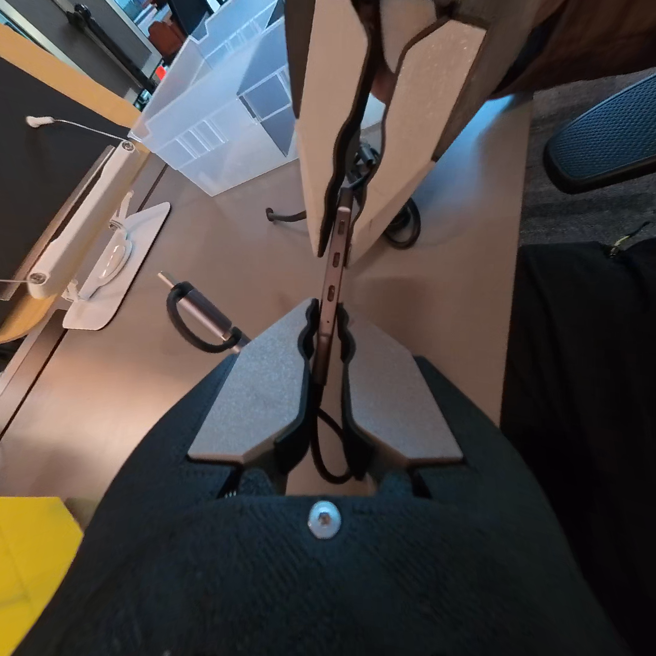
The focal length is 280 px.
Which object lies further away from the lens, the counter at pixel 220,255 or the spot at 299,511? counter at pixel 220,255
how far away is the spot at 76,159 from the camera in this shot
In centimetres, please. 32.0
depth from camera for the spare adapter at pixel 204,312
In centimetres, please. 11.7
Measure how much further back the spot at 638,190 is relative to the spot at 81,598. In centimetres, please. 77.2
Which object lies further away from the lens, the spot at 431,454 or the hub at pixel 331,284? hub at pixel 331,284
